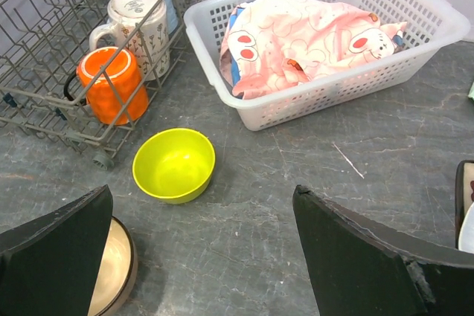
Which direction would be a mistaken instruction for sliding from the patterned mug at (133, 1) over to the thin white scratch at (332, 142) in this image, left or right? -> left
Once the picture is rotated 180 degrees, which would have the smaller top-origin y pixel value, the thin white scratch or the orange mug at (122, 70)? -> the thin white scratch
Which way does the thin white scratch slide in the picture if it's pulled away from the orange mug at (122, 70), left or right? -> right
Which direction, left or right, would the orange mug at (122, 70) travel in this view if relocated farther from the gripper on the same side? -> left
